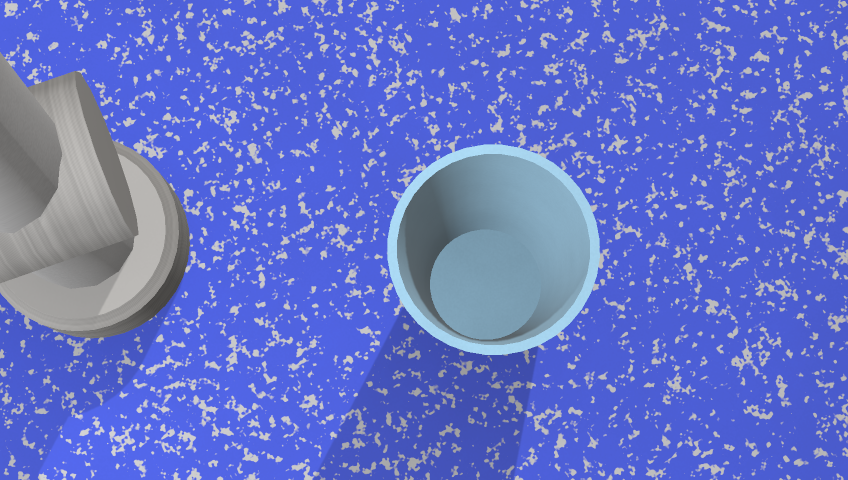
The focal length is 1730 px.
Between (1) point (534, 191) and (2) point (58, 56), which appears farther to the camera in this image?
(2) point (58, 56)

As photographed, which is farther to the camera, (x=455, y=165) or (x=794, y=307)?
(x=794, y=307)

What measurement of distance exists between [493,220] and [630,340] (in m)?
0.07

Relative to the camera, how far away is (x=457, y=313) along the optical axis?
0.62m

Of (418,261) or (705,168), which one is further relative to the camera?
(705,168)

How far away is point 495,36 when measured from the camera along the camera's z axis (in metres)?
0.64

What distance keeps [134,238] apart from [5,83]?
0.557 ft

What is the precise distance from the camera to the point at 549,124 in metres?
0.64

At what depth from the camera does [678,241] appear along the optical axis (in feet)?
2.07

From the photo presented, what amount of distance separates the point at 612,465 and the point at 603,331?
4.8 cm

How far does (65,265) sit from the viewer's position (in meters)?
0.55

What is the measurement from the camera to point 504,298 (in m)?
0.63

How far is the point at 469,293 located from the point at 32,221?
0.617ft

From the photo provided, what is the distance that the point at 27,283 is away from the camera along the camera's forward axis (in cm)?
59.7

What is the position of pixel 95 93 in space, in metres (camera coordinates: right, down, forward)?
(-0.122, -0.054, 0.642)

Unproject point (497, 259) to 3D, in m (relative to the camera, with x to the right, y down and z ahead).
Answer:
(0.027, 0.007, 0.628)

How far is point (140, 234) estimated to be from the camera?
0.60 meters
